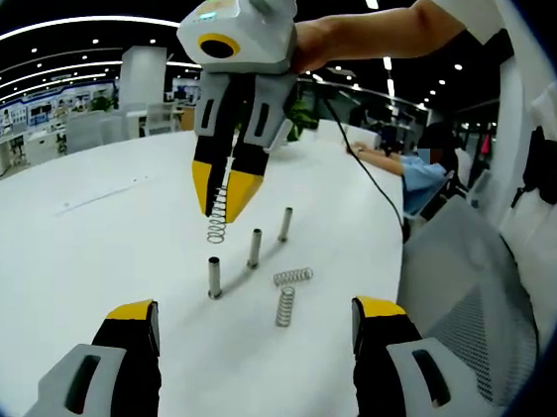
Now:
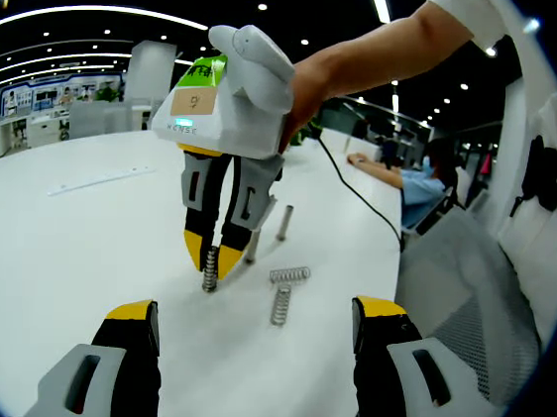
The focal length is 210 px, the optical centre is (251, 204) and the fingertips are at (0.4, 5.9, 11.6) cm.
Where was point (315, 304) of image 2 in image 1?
[319, 304]
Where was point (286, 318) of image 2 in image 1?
[291, 320]
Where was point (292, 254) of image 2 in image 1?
[295, 255]
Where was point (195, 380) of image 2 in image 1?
[204, 383]
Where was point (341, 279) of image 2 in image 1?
[344, 278]
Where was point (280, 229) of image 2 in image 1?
[282, 230]
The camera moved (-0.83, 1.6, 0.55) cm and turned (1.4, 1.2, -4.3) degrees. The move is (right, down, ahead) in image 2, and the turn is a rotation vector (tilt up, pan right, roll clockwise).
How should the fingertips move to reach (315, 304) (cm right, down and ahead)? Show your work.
Same point in image 1: (319, 304)
Lens distortion: too large to triangulate
Depth by eye ≈ 22.6 cm
Right of the camera ≈ 7.7 cm
Down from the camera ≈ 12.2 cm
Offset = (right, down, depth) - fingertips = (7.7, 12.2, 22.6) - (0.4, 5.9, 11.6) = (7.3, 6.3, 11.0) cm
If I closed now, would that point be between the fingertips? no
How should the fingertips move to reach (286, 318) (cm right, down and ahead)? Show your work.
Same point in image 1: (291, 320)
Lens distortion: too large to triangulate
Depth by eye ≈ 20.4 cm
Right of the camera ≈ 3.8 cm
Down from the camera ≈ 12.5 cm
Offset = (right, down, depth) - fingertips = (3.8, 12.5, 20.4) - (0.4, 5.9, 11.6) = (3.4, 6.6, 8.8) cm
If I closed now, would that point be between the fingertips? no
